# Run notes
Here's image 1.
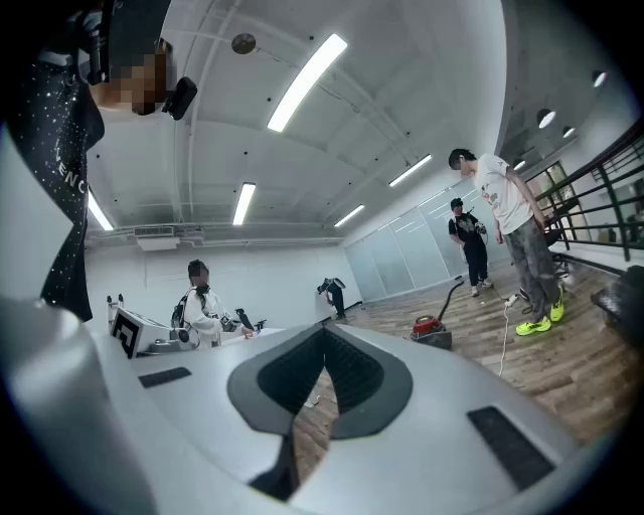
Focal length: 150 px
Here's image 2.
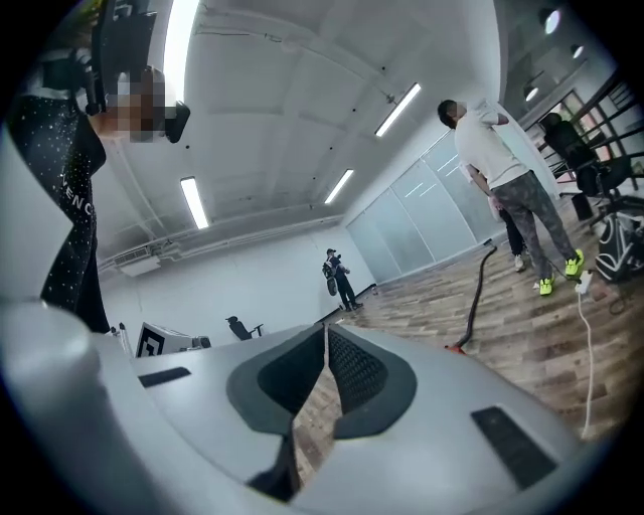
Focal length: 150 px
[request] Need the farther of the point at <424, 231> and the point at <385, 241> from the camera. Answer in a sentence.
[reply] I think the point at <385, 241>.
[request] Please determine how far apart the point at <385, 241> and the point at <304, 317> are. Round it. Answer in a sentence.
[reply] That's roughly 3.3 m.
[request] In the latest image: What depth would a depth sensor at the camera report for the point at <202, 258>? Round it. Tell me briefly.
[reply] Somewhere near 3.4 m.
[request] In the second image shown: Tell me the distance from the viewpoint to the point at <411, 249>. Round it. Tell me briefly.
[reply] Roughly 4.0 m from the viewpoint.
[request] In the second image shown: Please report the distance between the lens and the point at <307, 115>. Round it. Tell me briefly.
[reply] Around 2.4 m.
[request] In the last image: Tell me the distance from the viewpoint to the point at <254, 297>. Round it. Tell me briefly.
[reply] Looks like 3.7 m.
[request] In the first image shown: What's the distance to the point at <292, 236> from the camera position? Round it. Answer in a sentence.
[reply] That's 5.4 m.
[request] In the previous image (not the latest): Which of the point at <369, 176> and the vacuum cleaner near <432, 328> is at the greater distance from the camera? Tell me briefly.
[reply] Probably the point at <369, 176>.
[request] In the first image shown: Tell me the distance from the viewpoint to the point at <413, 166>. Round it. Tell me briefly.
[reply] 3.0 m from the camera.
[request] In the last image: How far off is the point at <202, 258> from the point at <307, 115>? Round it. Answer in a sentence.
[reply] The distance is about 4.2 m.
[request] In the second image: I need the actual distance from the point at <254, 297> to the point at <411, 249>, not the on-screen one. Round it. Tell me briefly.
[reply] roughly 4.5 m
